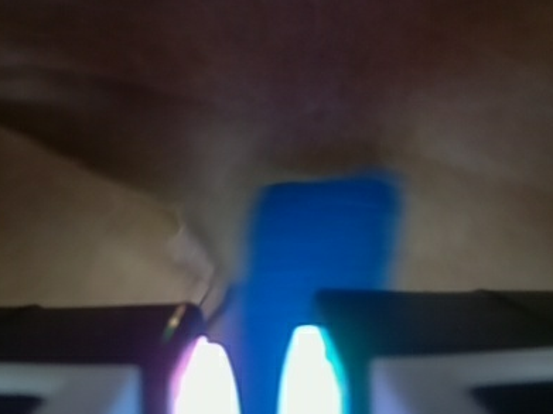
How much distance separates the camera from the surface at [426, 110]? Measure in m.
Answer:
0.096 meters
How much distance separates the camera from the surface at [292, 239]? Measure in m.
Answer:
0.107 meters
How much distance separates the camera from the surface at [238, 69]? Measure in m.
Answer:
0.095 meters
